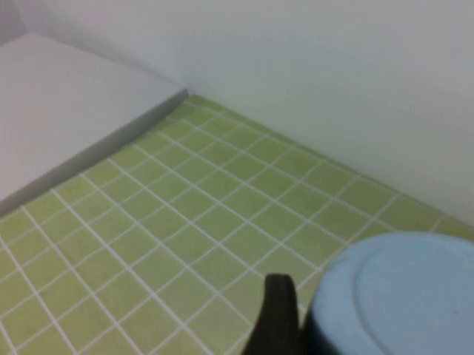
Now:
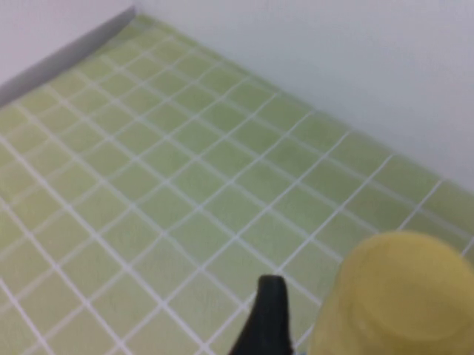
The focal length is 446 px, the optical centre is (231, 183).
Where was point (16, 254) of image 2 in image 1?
[79, 312]
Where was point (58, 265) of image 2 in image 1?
[118, 323]
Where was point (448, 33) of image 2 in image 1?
out of view
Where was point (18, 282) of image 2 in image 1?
[80, 340]
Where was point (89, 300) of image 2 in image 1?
out of view
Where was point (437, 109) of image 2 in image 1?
out of view
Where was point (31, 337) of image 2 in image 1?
out of view
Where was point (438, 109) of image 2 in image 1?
out of view
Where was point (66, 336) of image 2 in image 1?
out of view
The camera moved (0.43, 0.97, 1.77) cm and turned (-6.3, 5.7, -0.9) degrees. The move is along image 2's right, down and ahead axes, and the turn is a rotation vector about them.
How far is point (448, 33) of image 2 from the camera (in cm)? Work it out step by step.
In image 1: out of view, so can't triangulate
Depth ≈ 31.9 cm
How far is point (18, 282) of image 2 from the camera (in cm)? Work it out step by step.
In image 1: (80, 340)
Lens distortion: small
Without the rotation = (80, 340) rotated by (6.3, -5.7, 0.9) degrees = (32, 289)
Disparity in x = 32 - 18 = 14 px
Pixels from centre = 32 - 231 = -199 px
Depth = (focal length · move right - pixels from centre · move ahead) / disparity = (446 · 0.43 - (-199) · 1.77) / 14 = (191.78 - (-352.23)) / 14 = 544.01 / 14 = 38.9 cm
